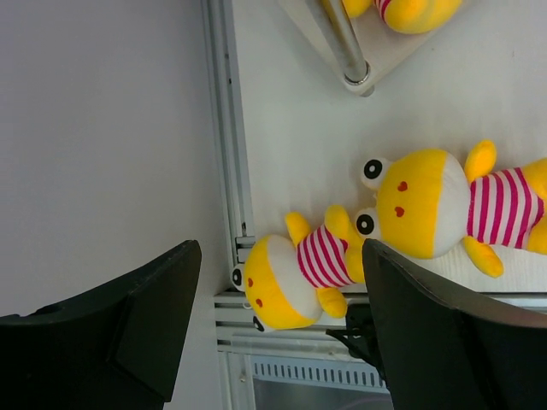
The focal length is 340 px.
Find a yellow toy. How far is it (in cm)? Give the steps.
Location: (291, 278)
Opposite edges: (286, 216), (313, 322)
Size in the image = √((313 − 286)² + (322 − 216)²) = 109 px
Actual size ≈ 14.0 cm
Distance = focal length × actual size / size in the image = 340 × 14.0 / 109 = 43.7 cm
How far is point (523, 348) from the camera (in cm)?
5.0
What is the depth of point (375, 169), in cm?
39.6
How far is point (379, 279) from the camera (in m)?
0.12
